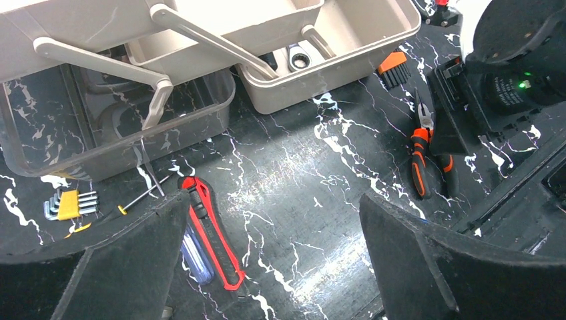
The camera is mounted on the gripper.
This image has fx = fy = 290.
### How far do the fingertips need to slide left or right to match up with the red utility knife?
The left/right displacement of the red utility knife relative to the tool tip is 3.3 in to the left.

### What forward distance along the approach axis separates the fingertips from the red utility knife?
Moving straight along its axis, the tool tip reaches the level of the red utility knife after 3.3 in.

